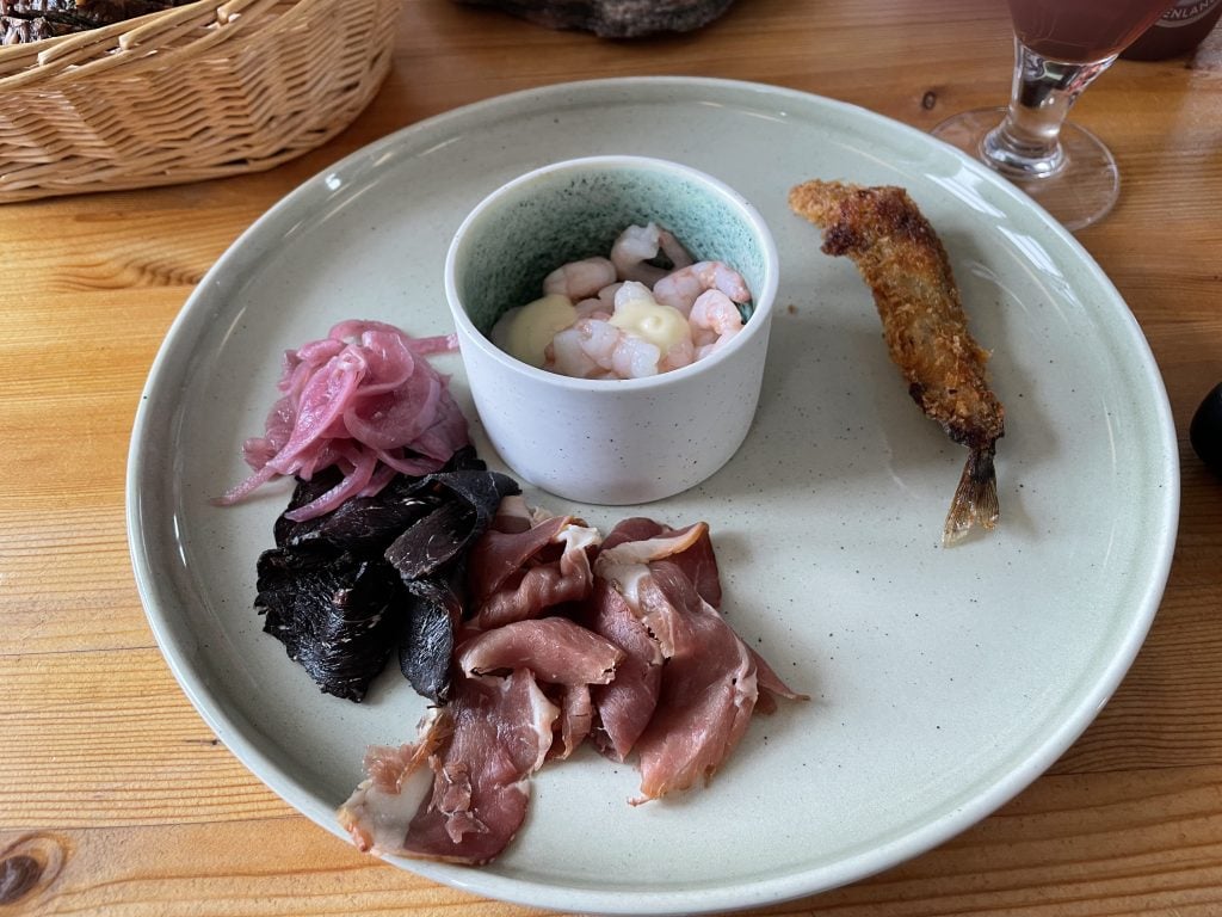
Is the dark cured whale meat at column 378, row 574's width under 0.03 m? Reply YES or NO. NO
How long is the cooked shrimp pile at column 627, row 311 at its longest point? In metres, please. 0.065
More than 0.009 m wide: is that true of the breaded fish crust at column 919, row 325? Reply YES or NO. YES
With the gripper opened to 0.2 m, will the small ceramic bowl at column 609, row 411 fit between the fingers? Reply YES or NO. YES
